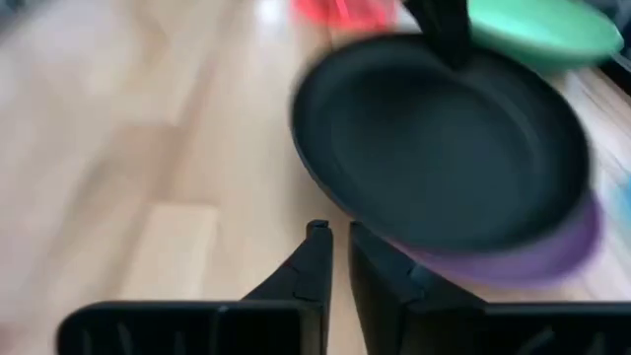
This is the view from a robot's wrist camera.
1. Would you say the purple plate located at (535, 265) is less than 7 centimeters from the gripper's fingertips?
No
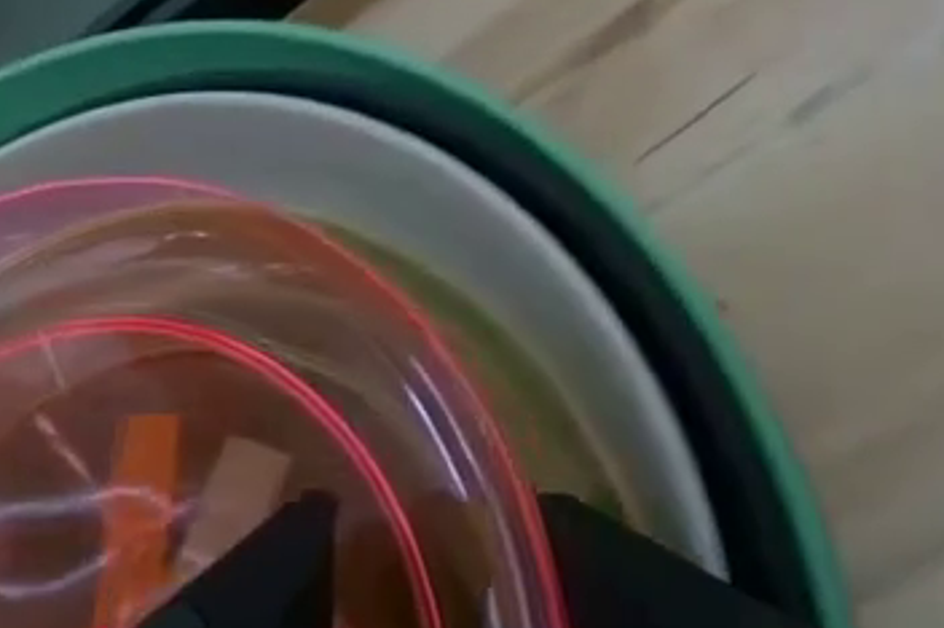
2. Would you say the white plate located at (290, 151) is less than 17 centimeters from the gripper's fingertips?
Yes
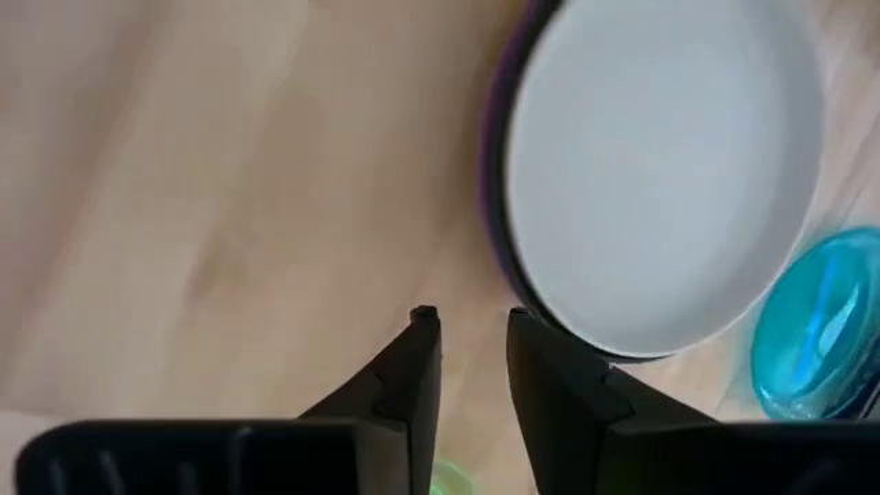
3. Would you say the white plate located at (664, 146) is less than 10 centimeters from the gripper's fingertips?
No
